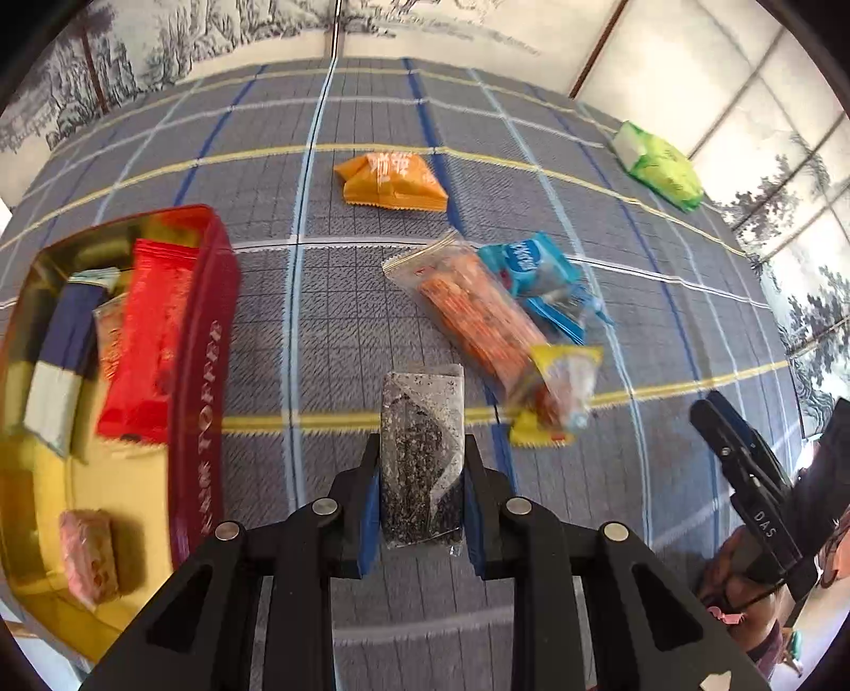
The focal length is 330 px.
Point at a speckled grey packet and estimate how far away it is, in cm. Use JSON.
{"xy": [420, 404], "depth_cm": 10.1}
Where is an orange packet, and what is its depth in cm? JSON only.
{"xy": [382, 178], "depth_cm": 17.6}
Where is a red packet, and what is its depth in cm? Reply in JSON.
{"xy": [149, 301], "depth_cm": 11.9}
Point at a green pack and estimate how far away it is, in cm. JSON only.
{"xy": [651, 159], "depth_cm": 28.1}
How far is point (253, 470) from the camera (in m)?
0.134
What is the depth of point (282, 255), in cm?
17.7
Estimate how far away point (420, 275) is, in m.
0.175
